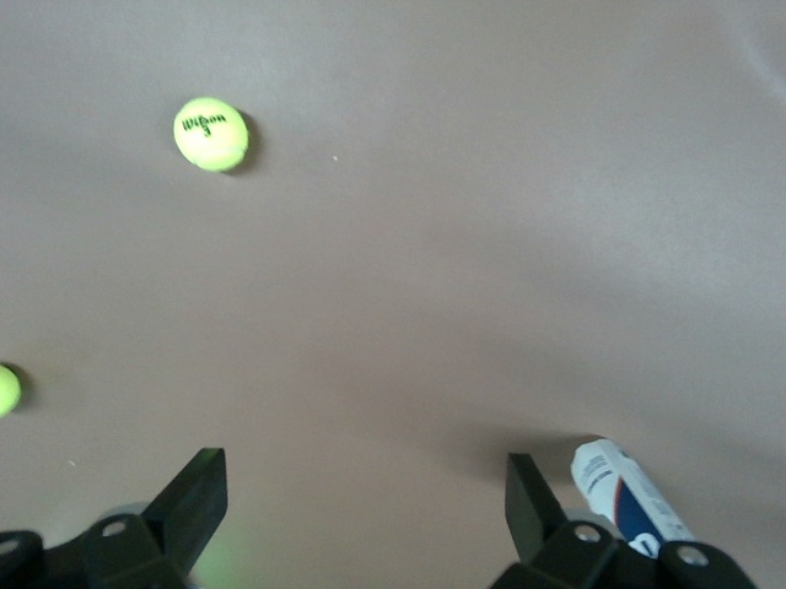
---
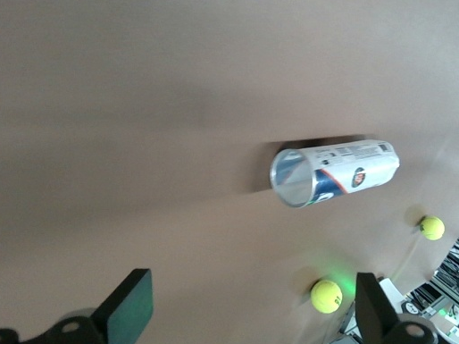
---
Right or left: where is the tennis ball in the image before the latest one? Left.
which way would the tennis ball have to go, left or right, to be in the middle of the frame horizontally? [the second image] Left.
